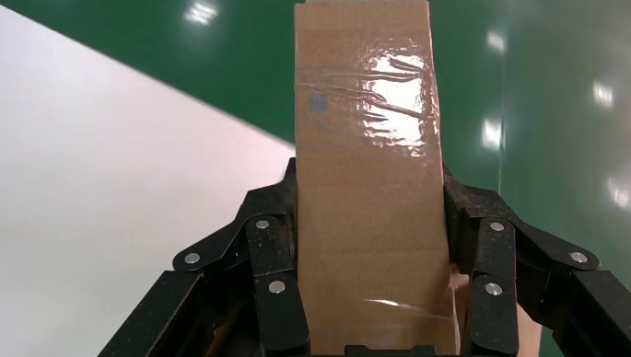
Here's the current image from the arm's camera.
What is the true 3D distance from the box near 367,172 to the surface at 552,82? 0.975 m
What is the true 3D distance from the surface at 250,107 to the surface at 532,28? 0.748 m
What is the true 3D distance from the surface at 195,137 to the surface at 336,188? 0.622 m
